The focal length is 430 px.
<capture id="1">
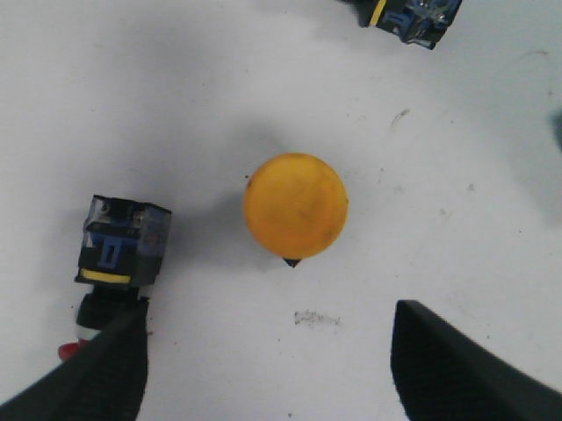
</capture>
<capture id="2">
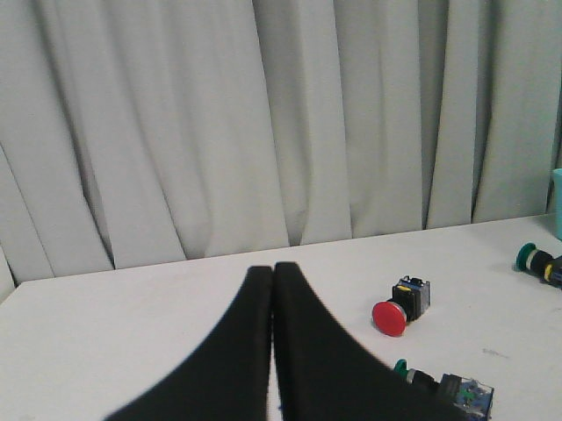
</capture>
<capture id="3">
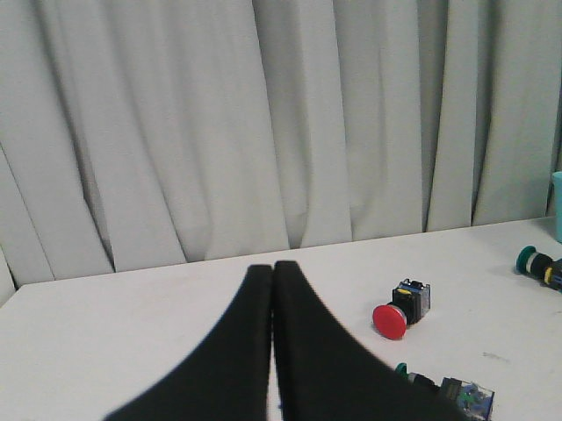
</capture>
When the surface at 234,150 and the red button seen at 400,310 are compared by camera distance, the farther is the surface at 234,150.
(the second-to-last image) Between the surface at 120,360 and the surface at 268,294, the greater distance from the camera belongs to the surface at 120,360.
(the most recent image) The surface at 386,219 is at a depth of 69 cm.
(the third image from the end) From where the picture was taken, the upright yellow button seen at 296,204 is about 15 cm away.
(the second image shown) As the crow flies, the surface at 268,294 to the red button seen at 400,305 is 41 cm.
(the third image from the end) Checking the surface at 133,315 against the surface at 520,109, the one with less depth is the surface at 133,315.
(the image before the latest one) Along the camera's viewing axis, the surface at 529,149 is 66 cm out.
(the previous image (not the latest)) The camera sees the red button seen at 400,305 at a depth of 47 cm.
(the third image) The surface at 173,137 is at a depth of 61 cm.
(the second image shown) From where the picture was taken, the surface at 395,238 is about 69 cm away.
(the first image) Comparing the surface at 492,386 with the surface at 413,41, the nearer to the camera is the surface at 492,386.
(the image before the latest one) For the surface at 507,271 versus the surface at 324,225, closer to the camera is the surface at 507,271.
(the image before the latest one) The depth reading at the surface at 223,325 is 9 cm.
